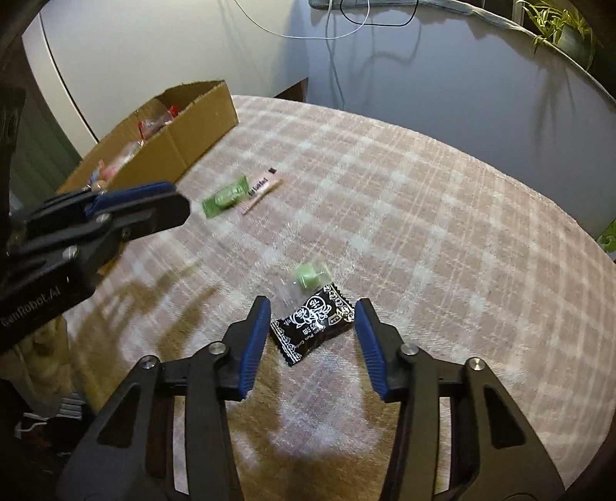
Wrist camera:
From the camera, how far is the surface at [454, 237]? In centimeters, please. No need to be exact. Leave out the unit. 16
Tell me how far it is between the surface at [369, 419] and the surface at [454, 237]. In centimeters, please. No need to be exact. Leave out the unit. 14
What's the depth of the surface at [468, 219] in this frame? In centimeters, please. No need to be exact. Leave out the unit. 16
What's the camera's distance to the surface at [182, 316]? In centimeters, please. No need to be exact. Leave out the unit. 14
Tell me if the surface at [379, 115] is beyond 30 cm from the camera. yep
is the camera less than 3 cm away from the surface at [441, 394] nope
